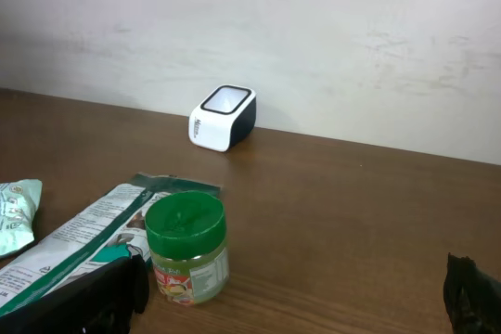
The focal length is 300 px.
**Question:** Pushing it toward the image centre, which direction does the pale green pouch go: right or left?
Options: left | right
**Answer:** right

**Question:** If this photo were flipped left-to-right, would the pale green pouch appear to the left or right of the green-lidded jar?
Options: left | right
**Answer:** right

